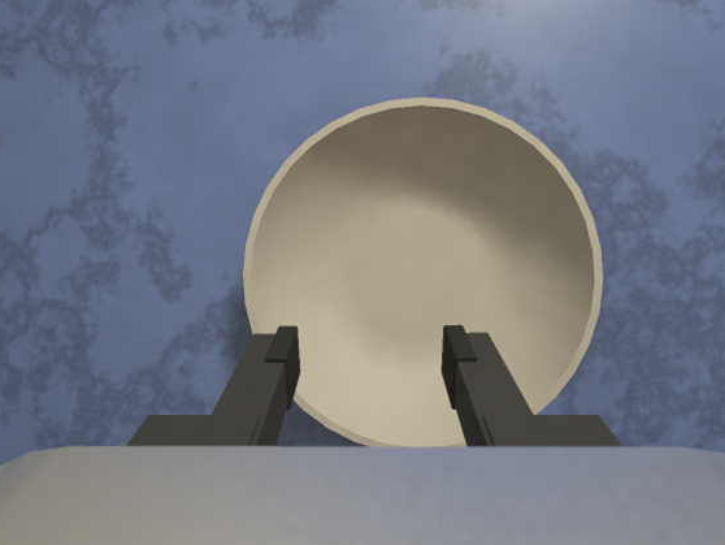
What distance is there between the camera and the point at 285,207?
18.0 centimetres

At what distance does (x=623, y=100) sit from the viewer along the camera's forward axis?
193mm

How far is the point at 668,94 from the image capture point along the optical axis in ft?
0.63

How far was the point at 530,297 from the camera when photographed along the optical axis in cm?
18.6

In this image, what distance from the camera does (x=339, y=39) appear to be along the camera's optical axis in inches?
7.82

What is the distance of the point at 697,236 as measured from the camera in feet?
0.63

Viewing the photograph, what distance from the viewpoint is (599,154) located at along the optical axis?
194mm

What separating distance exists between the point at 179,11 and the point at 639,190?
0.714ft

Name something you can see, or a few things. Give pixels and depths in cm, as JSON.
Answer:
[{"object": "bowl", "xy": [419, 262], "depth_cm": 19.6}]

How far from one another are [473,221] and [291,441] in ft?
0.42

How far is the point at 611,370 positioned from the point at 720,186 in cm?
9.0

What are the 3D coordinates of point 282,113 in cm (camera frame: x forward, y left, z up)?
(20.1, 3.6, 7.1)

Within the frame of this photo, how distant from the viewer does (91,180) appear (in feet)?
0.68

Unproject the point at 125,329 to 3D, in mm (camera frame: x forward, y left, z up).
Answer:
(208, 110, -26)

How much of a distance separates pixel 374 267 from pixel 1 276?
0.17m
